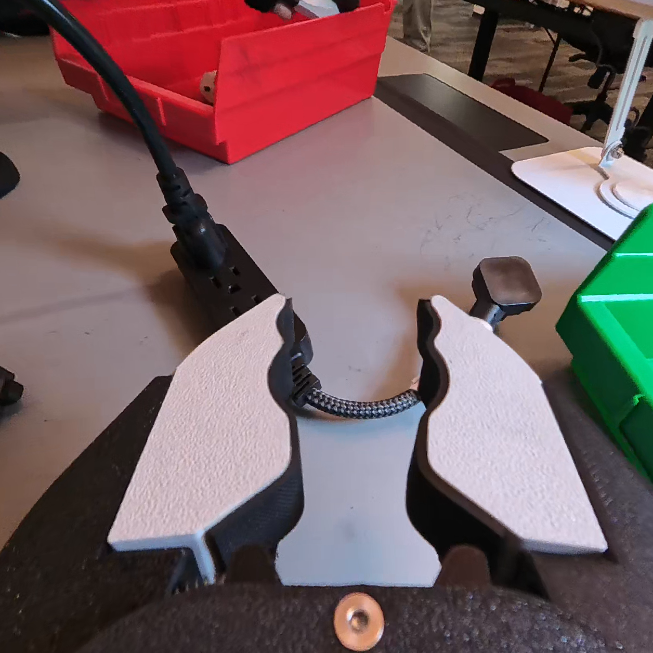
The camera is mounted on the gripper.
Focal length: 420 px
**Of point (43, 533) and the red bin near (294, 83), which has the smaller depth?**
point (43, 533)

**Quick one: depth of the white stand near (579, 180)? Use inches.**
about 15.9 inches

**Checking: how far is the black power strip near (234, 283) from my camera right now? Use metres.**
about 0.243 metres

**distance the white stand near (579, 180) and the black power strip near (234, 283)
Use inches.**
about 14.6 inches

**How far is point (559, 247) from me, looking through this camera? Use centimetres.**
about 33.0 centimetres

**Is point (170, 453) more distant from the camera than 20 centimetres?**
no

